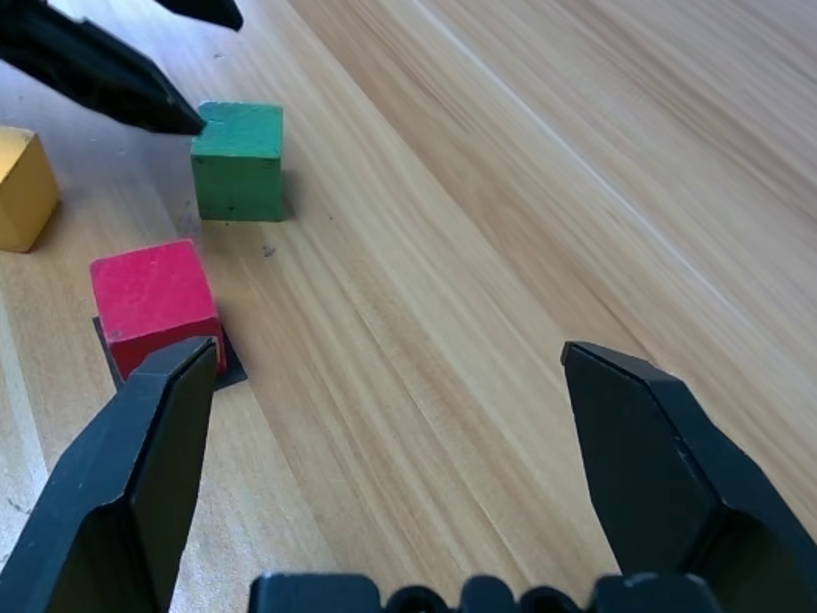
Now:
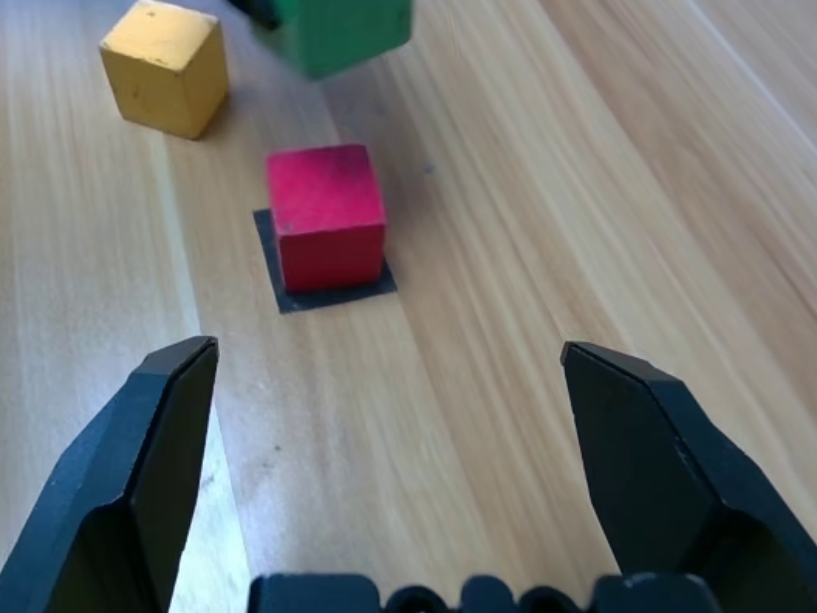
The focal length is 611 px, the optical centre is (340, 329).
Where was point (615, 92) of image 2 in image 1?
[436, 161]
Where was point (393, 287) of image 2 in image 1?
[243, 375]
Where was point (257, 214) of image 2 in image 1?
[95, 322]
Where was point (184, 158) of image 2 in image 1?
[16, 273]
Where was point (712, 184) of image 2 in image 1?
[533, 235]
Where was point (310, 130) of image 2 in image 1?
[146, 230]
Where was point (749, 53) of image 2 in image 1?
[548, 116]
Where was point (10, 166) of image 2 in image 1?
out of view
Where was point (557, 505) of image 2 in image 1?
[430, 571]
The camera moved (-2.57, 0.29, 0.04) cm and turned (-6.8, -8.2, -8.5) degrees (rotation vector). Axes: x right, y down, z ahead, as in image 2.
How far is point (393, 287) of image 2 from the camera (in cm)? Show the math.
Match in image 1: (243, 375)
Lens distortion: small
Without the rotation = (243, 375) rotated by (6.8, 8.2, 8.5) degrees = (331, 294)
Parallax in x = 331 - 393 = -62 px
Pixels from centre = 331 - 340 = -9 px
Depth = (focal length × move right - pixels from centre × move ahead) / parallax = (611 × (-2.57) - (-9) × 0.04) / (-62) = (-1570.27 - (-0.36)) / (-62) = -1569.91 / (-62) = 25.3 cm
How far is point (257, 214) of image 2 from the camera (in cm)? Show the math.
Match in image 1: (95, 322)
Lens distortion: small
Without the rotation = (95, 322) rotated by (6.8, 8.2, 8.5) degrees = (198, 222)
Parallax in x = 198 - 257 = -59 px
Pixels from centre = 198 - 340 = -142 px
Depth = (focal length × move right - pixels from centre × move ahead) / parallax = (611 × (-2.57) - (-142) × 0.04) / (-59) = (-1570.27 - (-5.68)) / (-59) = -1564.59 / (-59) = 26.5 cm
